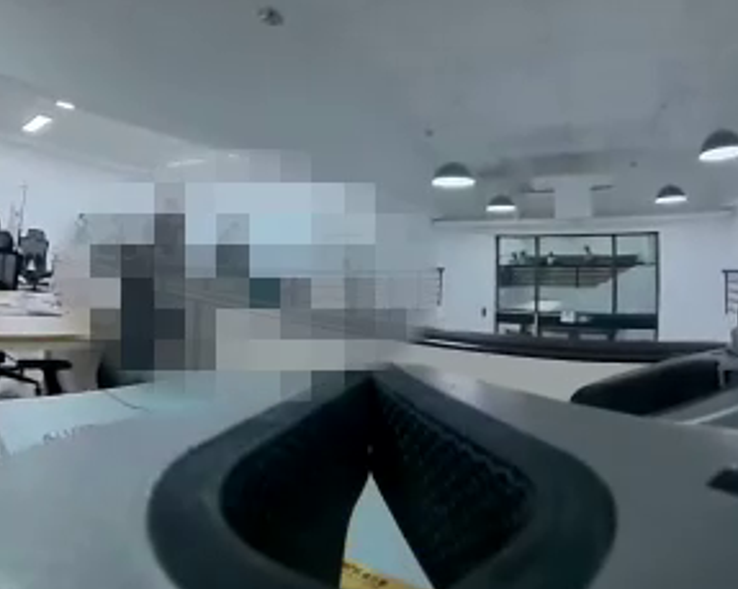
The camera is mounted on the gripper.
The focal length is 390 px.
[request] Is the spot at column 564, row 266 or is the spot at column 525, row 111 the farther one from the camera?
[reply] the spot at column 564, row 266
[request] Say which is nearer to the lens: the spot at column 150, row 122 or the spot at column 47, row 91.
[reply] the spot at column 47, row 91
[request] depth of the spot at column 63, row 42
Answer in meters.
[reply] 1.89 meters
